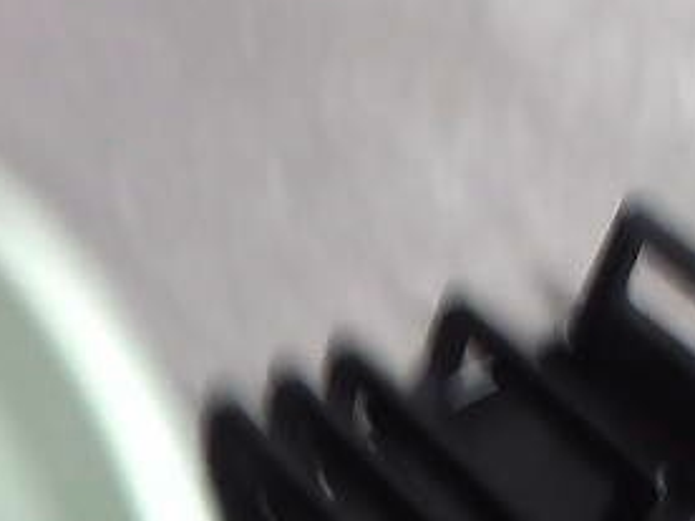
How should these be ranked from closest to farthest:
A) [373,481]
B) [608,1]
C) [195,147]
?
[373,481]
[195,147]
[608,1]

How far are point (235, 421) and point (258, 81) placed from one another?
341mm

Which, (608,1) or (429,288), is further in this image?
(608,1)

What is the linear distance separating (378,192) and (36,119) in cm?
16.7

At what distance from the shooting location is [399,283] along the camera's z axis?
539 mm

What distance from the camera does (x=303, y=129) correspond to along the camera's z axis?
2.066ft

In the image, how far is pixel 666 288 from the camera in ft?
1.845

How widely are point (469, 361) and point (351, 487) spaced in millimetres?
84

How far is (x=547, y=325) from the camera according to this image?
0.531m

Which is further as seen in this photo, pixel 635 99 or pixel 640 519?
pixel 635 99

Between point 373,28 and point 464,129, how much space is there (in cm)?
10.9

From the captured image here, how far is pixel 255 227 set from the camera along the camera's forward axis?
55.6cm

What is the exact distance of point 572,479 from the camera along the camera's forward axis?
0.383 m

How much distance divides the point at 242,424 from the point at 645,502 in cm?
13.1

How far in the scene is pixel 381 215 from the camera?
579 millimetres

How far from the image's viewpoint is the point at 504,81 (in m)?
0.706

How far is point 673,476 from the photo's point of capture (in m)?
0.448

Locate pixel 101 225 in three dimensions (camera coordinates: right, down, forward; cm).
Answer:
(-10.8, -1.5, 54.1)

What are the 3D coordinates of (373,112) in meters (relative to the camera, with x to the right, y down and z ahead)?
(0.016, -0.082, 0.655)

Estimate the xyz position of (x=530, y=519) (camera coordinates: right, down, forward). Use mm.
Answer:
(53, 77, 330)

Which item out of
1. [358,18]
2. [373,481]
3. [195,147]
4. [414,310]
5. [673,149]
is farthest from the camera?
[358,18]

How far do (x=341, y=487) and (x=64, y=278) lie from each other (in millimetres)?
161

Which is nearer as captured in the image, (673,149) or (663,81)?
(673,149)
